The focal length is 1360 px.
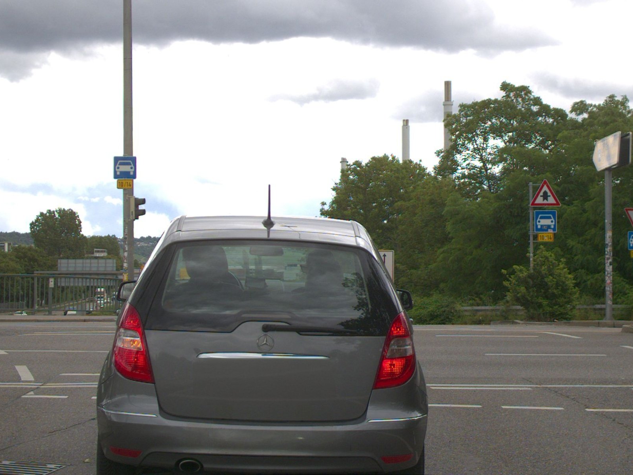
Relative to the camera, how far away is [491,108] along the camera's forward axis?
6676 centimetres

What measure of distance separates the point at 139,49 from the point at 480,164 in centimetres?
3147

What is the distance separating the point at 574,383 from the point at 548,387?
1.68 ft

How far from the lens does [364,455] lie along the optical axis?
6493 millimetres

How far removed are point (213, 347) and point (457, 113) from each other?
62.7 metres

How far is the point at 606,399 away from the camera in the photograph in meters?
12.4

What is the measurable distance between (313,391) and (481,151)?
61.4m

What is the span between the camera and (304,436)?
655 centimetres

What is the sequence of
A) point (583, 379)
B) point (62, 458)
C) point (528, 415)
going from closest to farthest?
point (62, 458), point (528, 415), point (583, 379)

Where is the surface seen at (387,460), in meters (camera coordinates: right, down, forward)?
(0.34, 1.07, 6.54)

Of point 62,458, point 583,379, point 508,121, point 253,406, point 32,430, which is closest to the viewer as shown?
point 253,406

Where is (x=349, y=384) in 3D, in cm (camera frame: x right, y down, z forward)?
(16, 72, 662)

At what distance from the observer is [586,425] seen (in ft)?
35.7

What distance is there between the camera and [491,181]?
65.1 m

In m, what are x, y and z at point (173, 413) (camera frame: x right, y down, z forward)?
(-0.69, 0.84, 6.54)

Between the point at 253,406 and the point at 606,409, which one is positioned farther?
the point at 606,409

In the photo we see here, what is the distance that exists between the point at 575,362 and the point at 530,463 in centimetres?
723

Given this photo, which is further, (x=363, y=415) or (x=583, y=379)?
(x=583, y=379)

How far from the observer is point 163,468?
6464 mm

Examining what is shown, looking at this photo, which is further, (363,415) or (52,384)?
(52,384)

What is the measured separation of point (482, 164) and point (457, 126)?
317 cm

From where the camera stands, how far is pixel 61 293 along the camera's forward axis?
33.8 meters

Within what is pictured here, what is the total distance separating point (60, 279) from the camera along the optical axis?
33.9 m
